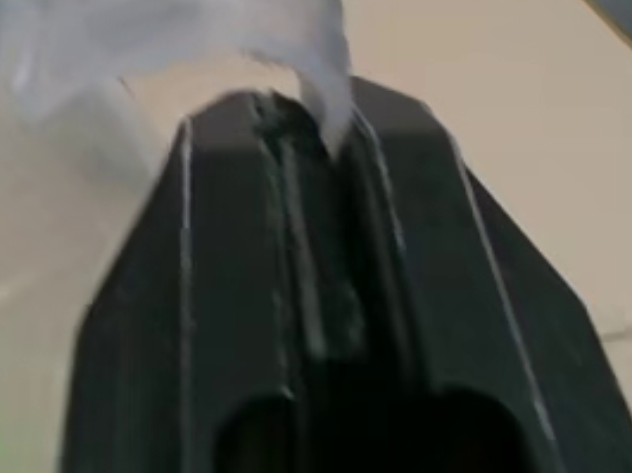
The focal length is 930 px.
[request] i need the depth for pixel (623, 424)
Answer in cm. Roughly is fine.
[reply] 6 centimetres
[request] Determine whether pixel (440, 217) is positioned at a distance of less than 4 centimetres from the camera. (yes/no)
[reply] no
[request] More than 3 centimetres between the camera and pixel (350, 298)? (yes/no)
[reply] yes
